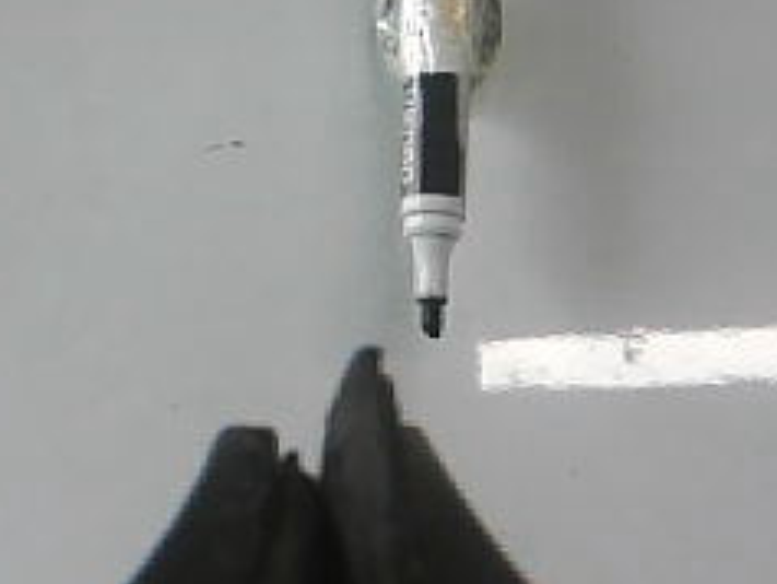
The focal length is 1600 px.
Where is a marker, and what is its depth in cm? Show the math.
Location: (437, 8)
Edge pixels: (381, 47), (496, 47)
Size in pixels = 496 - 381 = 115 px
True size ≈ 2.8 cm
Depth = focal length * true size / size in pixels = 1600 * 2.8 / 115 = 39.0 cm
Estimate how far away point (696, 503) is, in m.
0.36
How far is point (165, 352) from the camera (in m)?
0.37
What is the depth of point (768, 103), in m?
0.38
